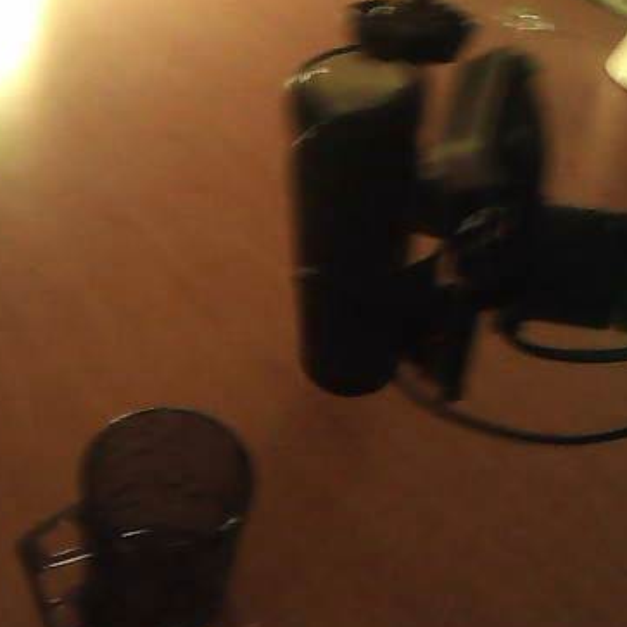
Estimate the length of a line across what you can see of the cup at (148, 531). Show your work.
True size ≈ 7.8 cm
Opposite edges: (66, 508), (234, 555)
Size in pixels = √((234 − 66)² + (555 − 508)²) = 174 px
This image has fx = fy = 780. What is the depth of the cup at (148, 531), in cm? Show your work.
Distance from the camera = focal length × true size ÷ size in pixels = 780 × 7.8 ÷ 174 = 35.0 cm
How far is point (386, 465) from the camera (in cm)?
49.9
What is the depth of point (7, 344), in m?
0.53
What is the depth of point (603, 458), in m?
0.53
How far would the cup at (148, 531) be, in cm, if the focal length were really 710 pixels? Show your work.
Distance from the camera = focal length × true size ÷ size in pixels = 710 × 7.8 ÷ 174 = 31.8 cm
